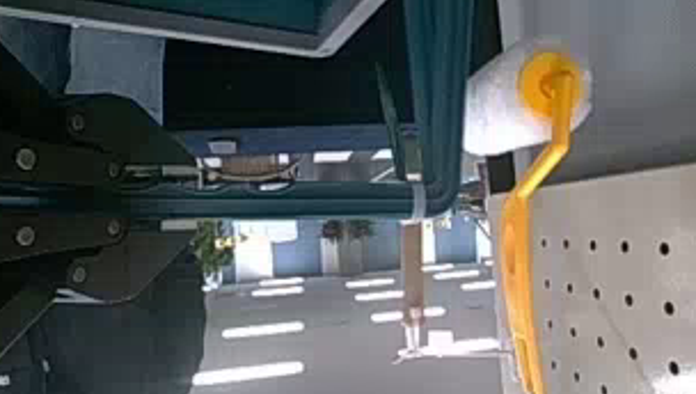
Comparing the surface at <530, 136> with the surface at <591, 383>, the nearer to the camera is the surface at <530, 136>.
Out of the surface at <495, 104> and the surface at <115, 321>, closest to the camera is the surface at <495, 104>.
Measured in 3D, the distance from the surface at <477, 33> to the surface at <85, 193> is 15 inches.
